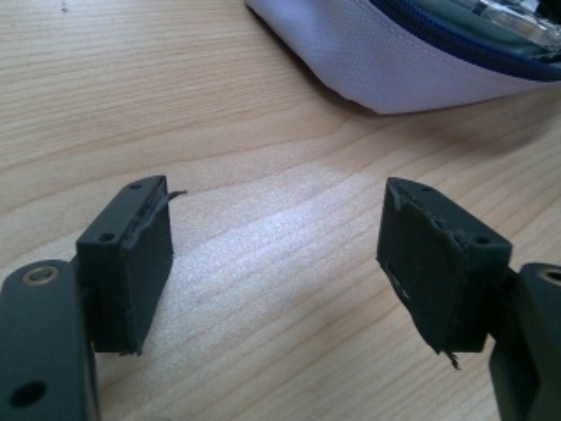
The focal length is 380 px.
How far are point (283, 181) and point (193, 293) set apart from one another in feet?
0.167

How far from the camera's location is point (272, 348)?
103 millimetres

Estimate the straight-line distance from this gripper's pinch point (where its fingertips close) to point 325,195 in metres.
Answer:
0.035

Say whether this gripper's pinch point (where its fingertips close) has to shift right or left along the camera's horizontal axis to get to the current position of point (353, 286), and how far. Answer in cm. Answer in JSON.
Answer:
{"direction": "right", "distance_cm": 2.6}

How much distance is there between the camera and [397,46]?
136mm

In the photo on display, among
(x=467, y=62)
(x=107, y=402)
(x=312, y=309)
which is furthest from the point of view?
(x=467, y=62)

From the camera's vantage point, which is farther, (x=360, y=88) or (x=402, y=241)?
(x=360, y=88)

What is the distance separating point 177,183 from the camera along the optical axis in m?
0.119

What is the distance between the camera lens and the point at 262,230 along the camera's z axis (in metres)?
0.121

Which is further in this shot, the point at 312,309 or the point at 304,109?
the point at 304,109

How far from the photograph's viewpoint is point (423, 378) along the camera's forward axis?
11.4 centimetres

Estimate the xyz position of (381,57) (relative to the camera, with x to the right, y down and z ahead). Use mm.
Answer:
(36, -56, 141)

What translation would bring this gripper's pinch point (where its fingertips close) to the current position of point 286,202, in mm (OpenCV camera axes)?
(5, 2, 22)

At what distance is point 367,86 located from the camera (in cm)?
14.9

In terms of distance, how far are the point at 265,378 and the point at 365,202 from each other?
2.83 inches

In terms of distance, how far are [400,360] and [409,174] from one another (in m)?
0.074

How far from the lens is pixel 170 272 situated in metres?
0.104

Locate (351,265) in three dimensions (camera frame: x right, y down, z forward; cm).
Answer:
(2.3, 1.8, 12.6)

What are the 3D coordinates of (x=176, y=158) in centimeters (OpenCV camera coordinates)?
(-3.4, -1.7, 12.3)

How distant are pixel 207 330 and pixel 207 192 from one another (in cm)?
4.4

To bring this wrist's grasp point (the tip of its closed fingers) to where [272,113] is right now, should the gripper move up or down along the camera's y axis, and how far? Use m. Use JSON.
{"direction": "up", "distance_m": 0.033}

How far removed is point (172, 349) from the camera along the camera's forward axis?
9.4cm

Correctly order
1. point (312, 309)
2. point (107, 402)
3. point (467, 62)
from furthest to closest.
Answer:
point (467, 62) → point (312, 309) → point (107, 402)

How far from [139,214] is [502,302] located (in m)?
0.069

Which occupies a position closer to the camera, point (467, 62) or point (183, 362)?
point (183, 362)

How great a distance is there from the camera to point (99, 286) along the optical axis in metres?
0.067

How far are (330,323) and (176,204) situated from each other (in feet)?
0.191
